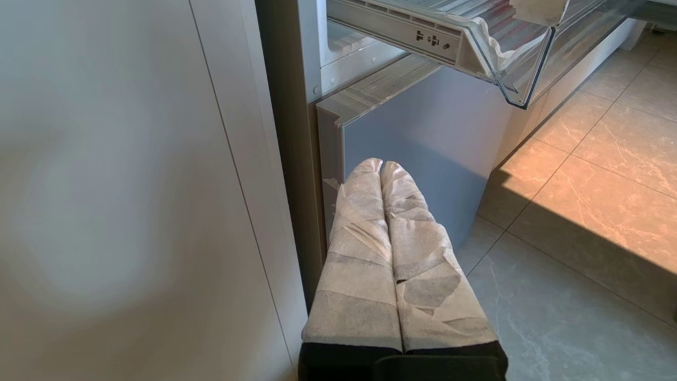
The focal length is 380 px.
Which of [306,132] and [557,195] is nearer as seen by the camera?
[306,132]

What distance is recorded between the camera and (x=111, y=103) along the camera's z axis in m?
0.322

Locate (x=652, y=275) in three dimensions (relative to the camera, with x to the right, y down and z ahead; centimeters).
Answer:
(102.0, 27.7, 118.4)

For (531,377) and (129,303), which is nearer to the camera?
(129,303)

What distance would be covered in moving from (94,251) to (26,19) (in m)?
0.214

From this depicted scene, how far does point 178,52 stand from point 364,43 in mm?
249

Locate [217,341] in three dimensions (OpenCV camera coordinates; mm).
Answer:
(-197, 248, 616)

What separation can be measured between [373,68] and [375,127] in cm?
9.6

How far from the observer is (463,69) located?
38.4cm

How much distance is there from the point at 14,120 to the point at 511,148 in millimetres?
1508

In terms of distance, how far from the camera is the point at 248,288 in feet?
2.003

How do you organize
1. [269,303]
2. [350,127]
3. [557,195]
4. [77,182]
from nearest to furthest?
1. [77,182]
2. [350,127]
3. [269,303]
4. [557,195]

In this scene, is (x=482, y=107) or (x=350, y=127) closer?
(x=350, y=127)

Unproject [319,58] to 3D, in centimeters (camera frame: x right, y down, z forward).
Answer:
(-2.3, -15.8, 45.4)

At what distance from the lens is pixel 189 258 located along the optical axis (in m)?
0.479

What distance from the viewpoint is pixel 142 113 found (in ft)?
1.137

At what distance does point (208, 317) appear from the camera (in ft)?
1.864

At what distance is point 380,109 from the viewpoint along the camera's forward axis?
0.480m

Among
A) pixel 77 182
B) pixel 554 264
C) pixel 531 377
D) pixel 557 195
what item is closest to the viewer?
pixel 77 182

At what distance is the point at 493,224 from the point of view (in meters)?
1.360

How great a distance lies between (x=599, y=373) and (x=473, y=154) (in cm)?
70.9

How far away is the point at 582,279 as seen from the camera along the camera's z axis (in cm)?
118.6

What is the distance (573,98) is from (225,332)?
2070 millimetres
